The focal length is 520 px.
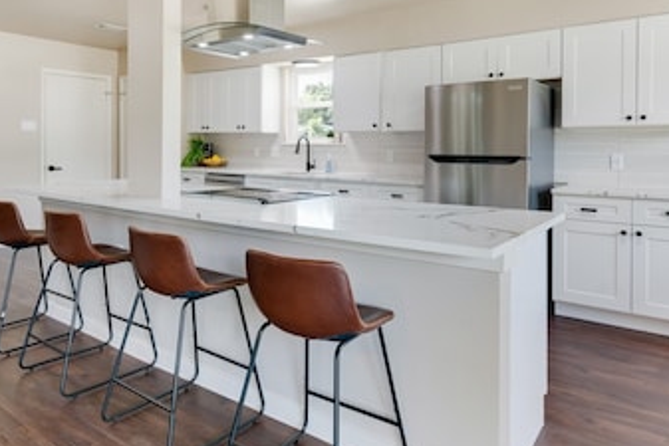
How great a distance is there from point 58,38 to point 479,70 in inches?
189

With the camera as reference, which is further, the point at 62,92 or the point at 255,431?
the point at 62,92

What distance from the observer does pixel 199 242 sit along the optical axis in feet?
8.86

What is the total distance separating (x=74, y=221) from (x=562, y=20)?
3658 millimetres

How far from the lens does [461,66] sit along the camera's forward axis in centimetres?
436

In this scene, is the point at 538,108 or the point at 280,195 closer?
the point at 280,195

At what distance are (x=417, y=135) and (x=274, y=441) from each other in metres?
3.31

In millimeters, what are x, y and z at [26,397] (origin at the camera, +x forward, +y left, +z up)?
(2600, 1537, -856)

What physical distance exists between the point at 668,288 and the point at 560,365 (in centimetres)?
100

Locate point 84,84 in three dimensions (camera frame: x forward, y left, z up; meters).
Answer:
(6.27, 3.23, 1.79)

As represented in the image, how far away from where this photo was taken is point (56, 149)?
608 centimetres

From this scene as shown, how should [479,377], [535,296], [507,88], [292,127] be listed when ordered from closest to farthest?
[479,377], [535,296], [507,88], [292,127]

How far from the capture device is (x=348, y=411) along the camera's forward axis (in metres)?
2.31

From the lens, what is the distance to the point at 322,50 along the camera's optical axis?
5.26 meters

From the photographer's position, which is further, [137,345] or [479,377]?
[137,345]

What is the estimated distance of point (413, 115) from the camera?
4.66 metres

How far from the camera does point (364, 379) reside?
2.22m

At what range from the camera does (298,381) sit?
7.96ft

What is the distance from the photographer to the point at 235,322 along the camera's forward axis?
2.62 m

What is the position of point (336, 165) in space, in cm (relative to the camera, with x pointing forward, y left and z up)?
(547, 0, 63)

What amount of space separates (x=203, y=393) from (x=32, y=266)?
9.90ft

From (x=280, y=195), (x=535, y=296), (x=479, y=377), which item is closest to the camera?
(x=479, y=377)

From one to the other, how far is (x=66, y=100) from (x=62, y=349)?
162 inches
